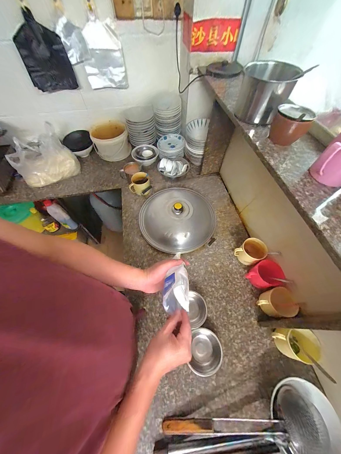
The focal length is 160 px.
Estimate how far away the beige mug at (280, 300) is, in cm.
59.8
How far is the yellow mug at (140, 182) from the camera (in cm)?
91.4
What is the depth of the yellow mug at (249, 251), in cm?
70.0
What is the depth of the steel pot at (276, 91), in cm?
48.1
